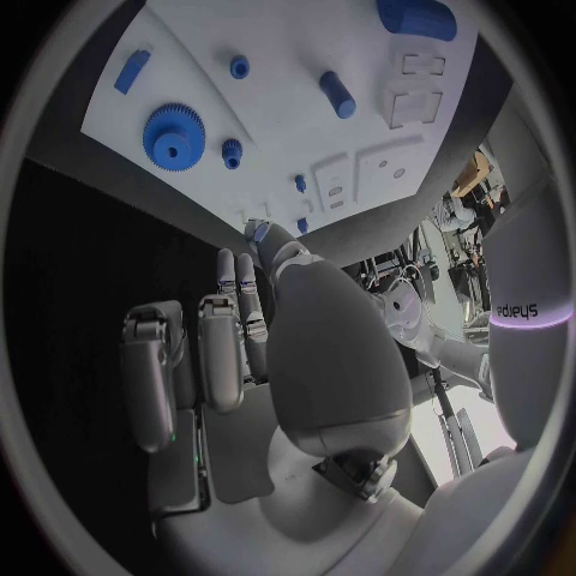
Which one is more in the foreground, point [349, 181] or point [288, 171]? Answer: Point [288, 171] is in front.
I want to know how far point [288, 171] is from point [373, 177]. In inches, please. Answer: Straight line: 5.6 inches.
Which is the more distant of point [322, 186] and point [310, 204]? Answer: Point [310, 204] sits farther back.
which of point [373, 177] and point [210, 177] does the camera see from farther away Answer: I think point [373, 177].
